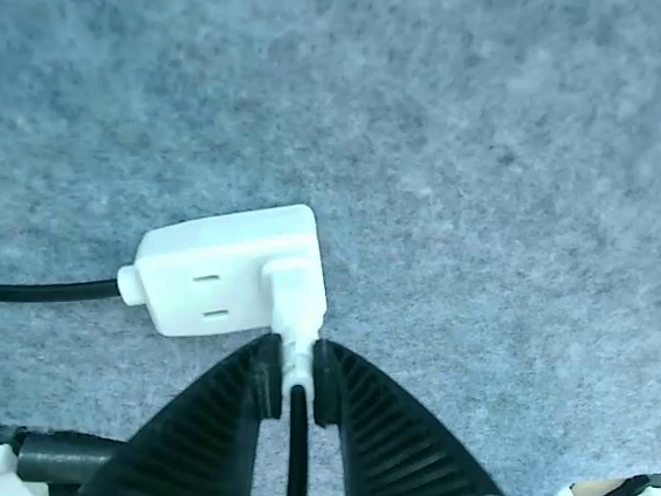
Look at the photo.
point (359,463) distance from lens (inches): 3.6
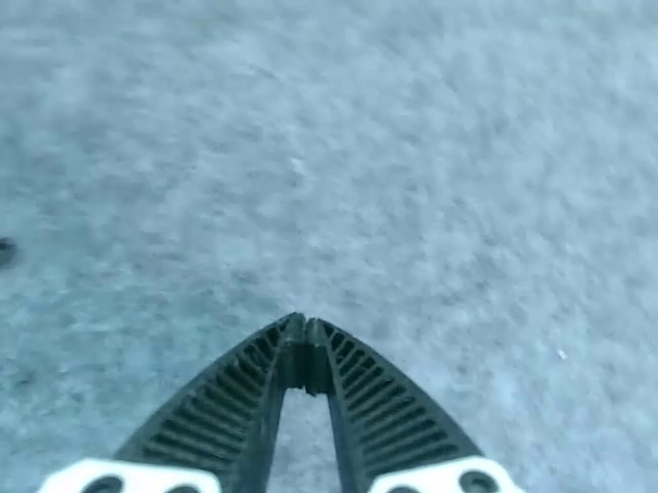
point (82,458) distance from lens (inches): 5.0
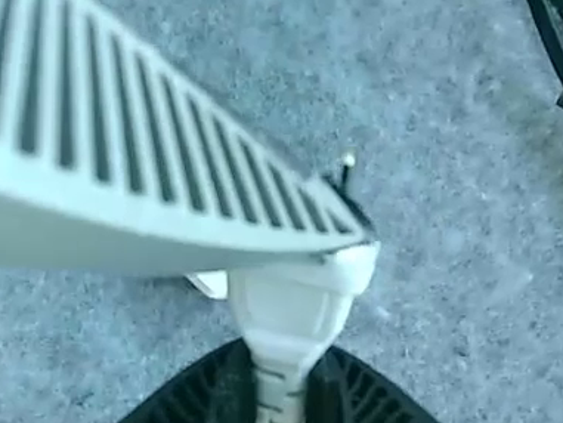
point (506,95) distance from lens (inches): 7.8
